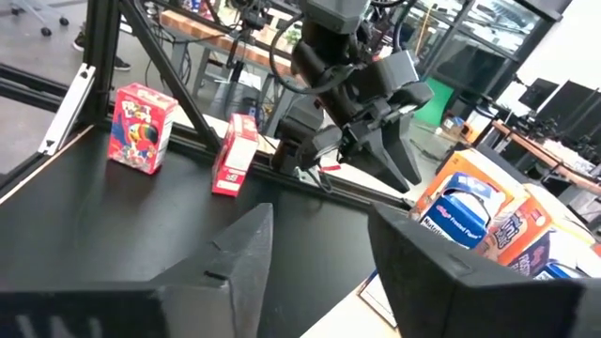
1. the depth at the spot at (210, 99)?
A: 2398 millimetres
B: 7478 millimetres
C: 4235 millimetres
A
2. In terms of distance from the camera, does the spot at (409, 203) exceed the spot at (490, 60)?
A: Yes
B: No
B
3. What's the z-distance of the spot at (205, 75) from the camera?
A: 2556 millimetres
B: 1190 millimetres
A
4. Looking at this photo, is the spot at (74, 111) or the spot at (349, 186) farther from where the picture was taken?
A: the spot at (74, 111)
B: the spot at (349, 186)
B
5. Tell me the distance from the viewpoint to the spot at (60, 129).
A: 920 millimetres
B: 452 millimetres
B
